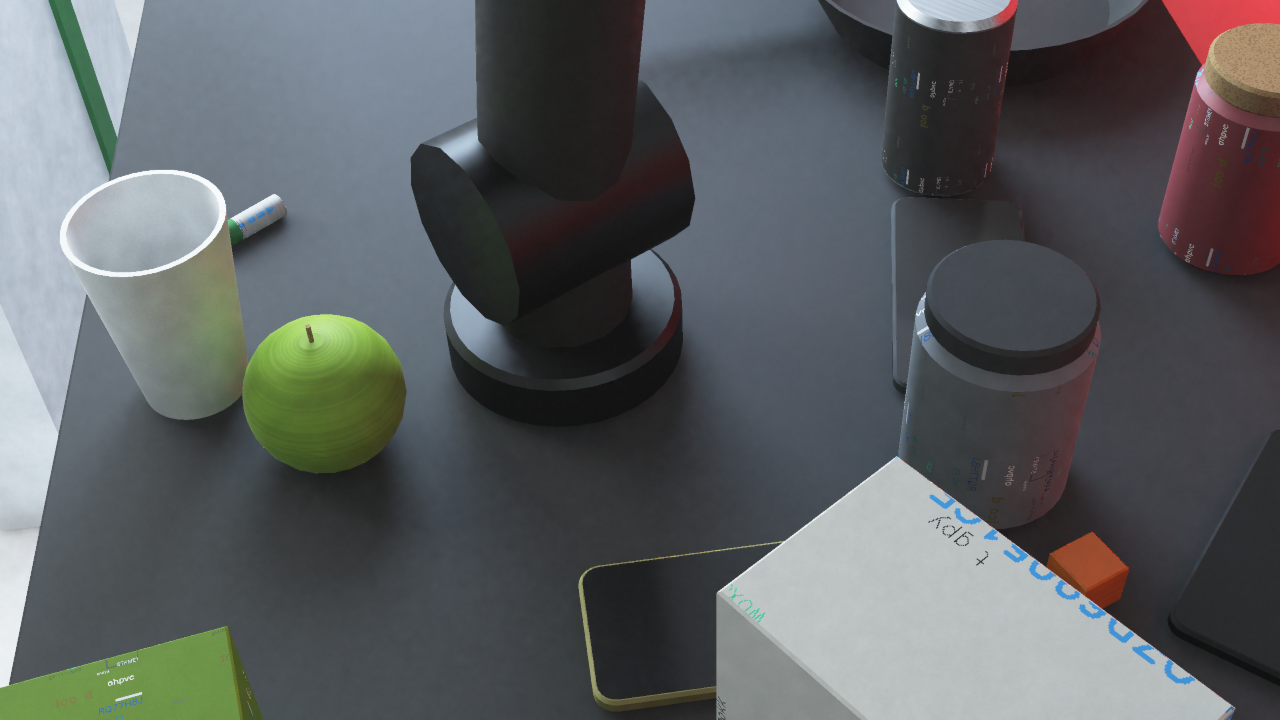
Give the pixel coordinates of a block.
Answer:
[1090, 569]

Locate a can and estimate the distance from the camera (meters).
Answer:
(945,93), 0.879 meters

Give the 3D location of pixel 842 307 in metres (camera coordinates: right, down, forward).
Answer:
(0.112, -0.029, 0.874)

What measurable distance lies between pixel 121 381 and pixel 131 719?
15.51 inches

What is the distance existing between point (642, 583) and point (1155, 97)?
0.50 metres

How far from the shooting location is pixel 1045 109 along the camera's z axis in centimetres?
99.3

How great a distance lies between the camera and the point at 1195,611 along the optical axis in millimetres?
716

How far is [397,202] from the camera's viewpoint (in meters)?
0.95

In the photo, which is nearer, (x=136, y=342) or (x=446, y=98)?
(x=136, y=342)

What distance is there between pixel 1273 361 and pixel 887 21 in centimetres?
36.2

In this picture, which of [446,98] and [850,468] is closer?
[850,468]

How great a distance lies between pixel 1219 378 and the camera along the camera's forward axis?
82.7 cm

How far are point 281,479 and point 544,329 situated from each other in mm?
153

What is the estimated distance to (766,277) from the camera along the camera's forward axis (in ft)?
2.93

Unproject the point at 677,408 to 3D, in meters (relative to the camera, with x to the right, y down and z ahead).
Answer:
(0.020, 0.025, 0.825)

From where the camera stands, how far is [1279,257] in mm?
873

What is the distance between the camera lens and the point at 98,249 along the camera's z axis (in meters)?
0.80

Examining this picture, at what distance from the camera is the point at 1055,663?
35.2 centimetres

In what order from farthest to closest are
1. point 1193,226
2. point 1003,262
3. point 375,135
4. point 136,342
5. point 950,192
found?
1. point 375,135
2. point 950,192
3. point 1193,226
4. point 136,342
5. point 1003,262
